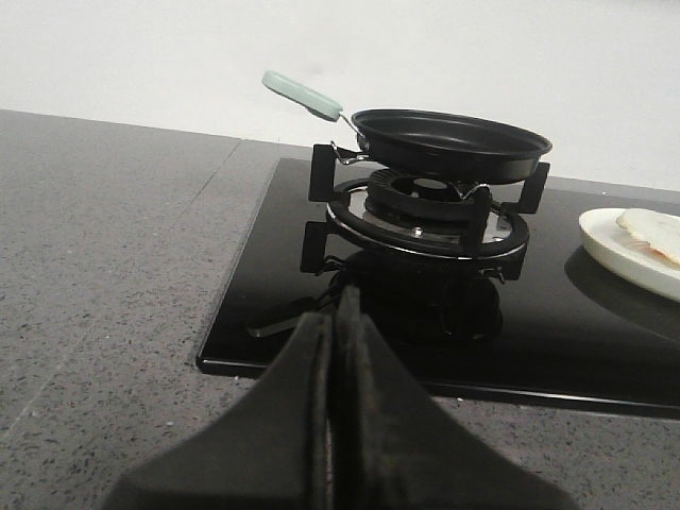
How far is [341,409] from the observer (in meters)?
0.097

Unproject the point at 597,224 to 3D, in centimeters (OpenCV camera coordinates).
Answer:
(23.4, -0.8, 48.1)

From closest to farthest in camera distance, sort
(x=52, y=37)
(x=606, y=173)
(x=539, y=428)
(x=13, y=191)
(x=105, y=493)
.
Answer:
(x=105, y=493), (x=539, y=428), (x=13, y=191), (x=52, y=37), (x=606, y=173)

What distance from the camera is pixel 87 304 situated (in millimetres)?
293

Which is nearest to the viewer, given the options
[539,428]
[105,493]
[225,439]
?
[225,439]

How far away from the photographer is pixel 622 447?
9.42 inches

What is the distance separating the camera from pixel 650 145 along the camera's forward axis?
73.6 centimetres

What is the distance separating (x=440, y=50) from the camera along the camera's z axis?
2.234ft

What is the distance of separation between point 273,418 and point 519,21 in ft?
2.311

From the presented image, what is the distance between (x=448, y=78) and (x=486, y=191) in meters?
0.346

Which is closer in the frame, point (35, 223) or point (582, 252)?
point (35, 223)

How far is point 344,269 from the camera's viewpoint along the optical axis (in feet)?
1.195

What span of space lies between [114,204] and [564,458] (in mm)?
373

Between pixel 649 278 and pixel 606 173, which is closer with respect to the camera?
pixel 649 278

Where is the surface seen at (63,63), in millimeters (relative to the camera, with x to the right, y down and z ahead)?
(-356, -219, 679)

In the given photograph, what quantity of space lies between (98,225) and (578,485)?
346 mm

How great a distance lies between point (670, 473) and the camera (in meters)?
0.228

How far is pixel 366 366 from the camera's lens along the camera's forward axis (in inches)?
3.56

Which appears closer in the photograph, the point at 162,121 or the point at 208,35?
the point at 208,35

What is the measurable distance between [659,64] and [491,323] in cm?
56.9

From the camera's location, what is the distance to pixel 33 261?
0.330 metres

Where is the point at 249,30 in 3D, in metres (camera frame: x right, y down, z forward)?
(-0.116, -0.257, 0.667)

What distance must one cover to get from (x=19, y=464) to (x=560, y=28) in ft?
2.338
